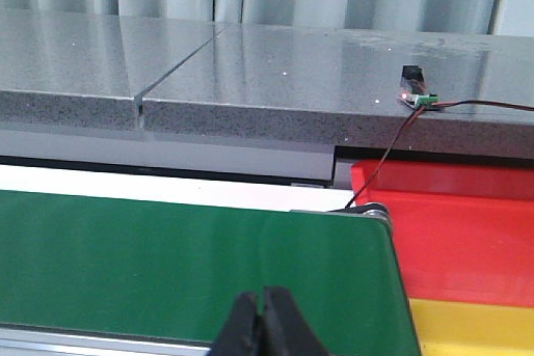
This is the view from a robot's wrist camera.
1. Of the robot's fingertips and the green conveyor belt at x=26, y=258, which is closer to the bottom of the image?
the robot's fingertips
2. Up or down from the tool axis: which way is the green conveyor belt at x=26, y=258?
down
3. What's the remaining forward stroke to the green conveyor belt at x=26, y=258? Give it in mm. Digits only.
193
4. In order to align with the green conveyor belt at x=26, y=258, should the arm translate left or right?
left
